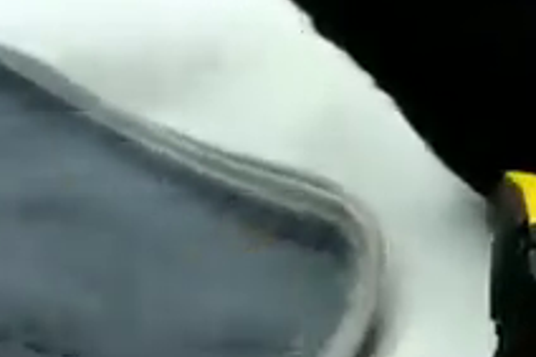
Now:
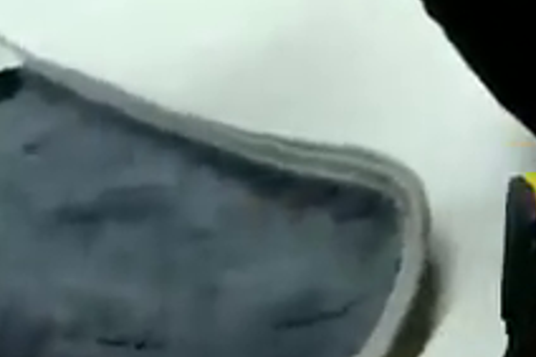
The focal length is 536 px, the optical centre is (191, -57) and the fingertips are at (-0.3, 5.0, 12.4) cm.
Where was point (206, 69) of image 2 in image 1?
[158, 70]
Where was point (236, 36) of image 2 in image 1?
[200, 45]
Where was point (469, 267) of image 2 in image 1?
[414, 312]
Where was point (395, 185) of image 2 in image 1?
[350, 219]
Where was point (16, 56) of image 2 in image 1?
out of view
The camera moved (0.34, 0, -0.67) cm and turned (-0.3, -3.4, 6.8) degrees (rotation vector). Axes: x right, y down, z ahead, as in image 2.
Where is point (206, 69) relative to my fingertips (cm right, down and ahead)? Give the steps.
Same point in image 1: (158, 70)
Lens distortion: small
Without the rotation = (158, 70) rotated by (0.3, 3.4, -6.8) degrees = (205, 68)
Disparity in x = 205 - 206 = -1 px, too small to triangulate
Depth by eye ≈ 32.1 cm
Right of the camera ≈ 0.9 cm
Down from the camera ≈ 7.7 cm
From the fingertips = (right, down, depth) - fingertips = (0.9, 7.7, 32.1) - (-0.3, 5.0, 12.4) = (1.2, 2.7, 19.7) cm
Would the fingertips close on that exact spot? no
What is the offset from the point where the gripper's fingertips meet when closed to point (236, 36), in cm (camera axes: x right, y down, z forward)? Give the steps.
Same point in image 1: (200, 45)
Lens distortion: small
Without the rotation = (200, 45) rotated by (0.3, 3.4, -6.8) degrees = (244, 39)
Disparity in x = 244 - 236 = 8 px, too small to triangulate
Depth by eye ≈ 36.7 cm
Right of the camera = (x - centre x) × depth / focal length = (236 - 191) × 36.7 / 536 = 3.1 cm
Down from the camera = (y - centre y) × depth / focal length = (36 - (-57)) × 36.7 / 536 = 6.4 cm
From the fingertips = (right, down, depth) - fingertips = (3.1, 6.4, 36.7) - (-0.3, 5.0, 12.4) = (3.4, 1.4, 24.3) cm
Would the fingertips close on that exact spot? no
